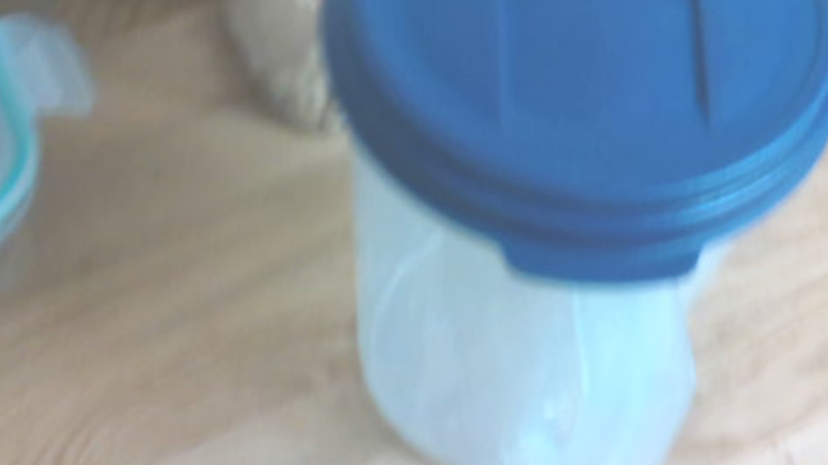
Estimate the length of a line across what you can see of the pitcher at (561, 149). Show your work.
Real span: about 11.1 cm
Opposite edges: (324, 29), (731, 236)
Span in pixels = sqrt((731 - 324)^2 + (236 - 29)^2) = 457 px
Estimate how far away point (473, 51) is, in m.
0.25
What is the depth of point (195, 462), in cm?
41.5
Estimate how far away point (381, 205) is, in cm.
30.4
